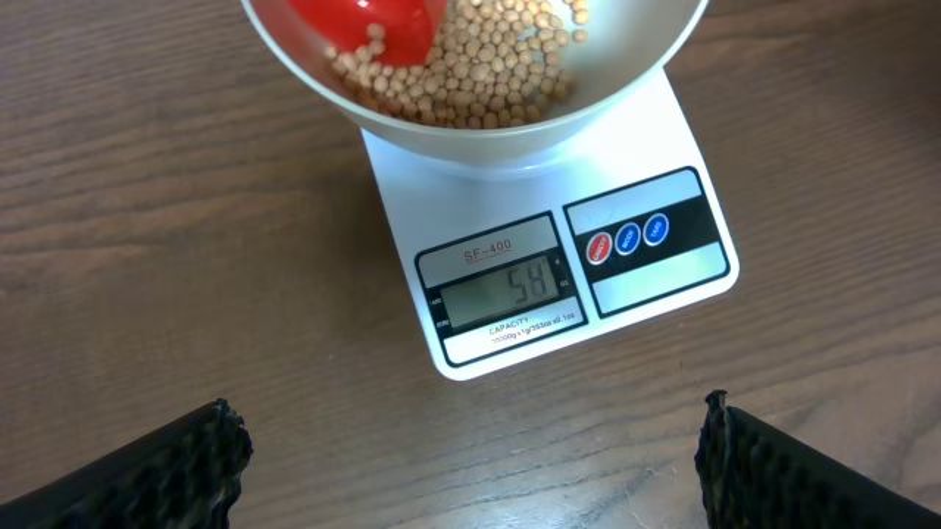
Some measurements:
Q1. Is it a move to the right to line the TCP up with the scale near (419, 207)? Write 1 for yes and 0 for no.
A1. 0

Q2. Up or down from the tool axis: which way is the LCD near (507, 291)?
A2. Move down.

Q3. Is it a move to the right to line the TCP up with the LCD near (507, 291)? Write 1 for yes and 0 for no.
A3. 1

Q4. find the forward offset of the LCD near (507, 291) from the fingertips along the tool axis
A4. 12.1 cm along the approach axis.

